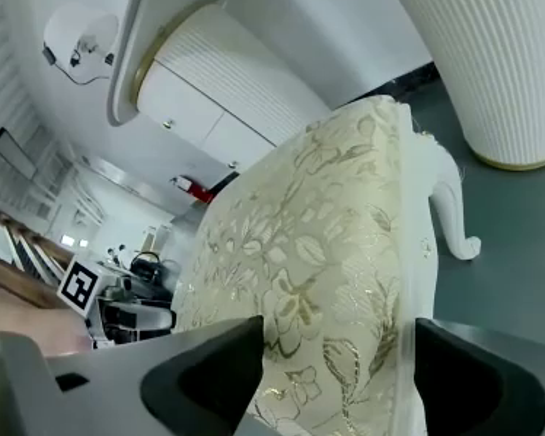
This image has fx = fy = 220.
Q1. Which is farther from the spot the photo was taken from, the spot at pixel x=279, y=118 or the spot at pixel x=228, y=331?
A1. the spot at pixel x=279, y=118

Q2. the spot at pixel x=376, y=331 or the spot at pixel x=277, y=108 nearer to camera
A2. the spot at pixel x=376, y=331

Q3. Looking at this photo, is the spot at pixel x=362, y=92 or the spot at pixel x=382, y=327 farther from where the picture was taken?
A3. the spot at pixel x=362, y=92

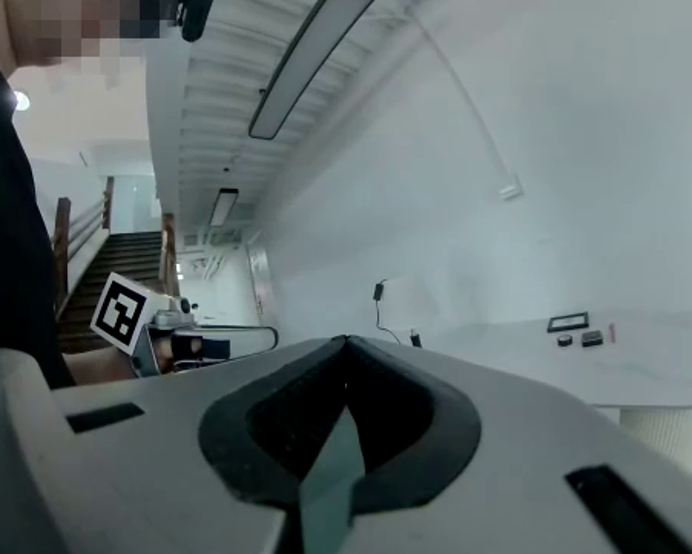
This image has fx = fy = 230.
Q4. Which is farther from the spot the photo was taken from, the spot at pixel x=407, y=175 or the spot at pixel x=450, y=126?
A4. the spot at pixel x=407, y=175

Q5. the spot at pixel x=430, y=137 or the spot at pixel x=298, y=269 nearer to camera
A5. the spot at pixel x=430, y=137

Q6. Looking at this photo, is the spot at pixel x=392, y=257 or the spot at pixel x=536, y=224 farther from where the picture was taken?
A6. the spot at pixel x=392, y=257

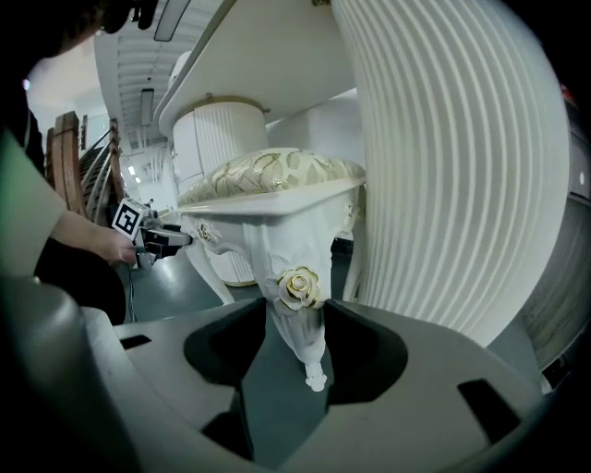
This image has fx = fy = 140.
Q7. Which is farther from the spot the photo was taken from, the spot at pixel x=303, y=144 or the spot at pixel x=241, y=308?
A7. the spot at pixel x=303, y=144

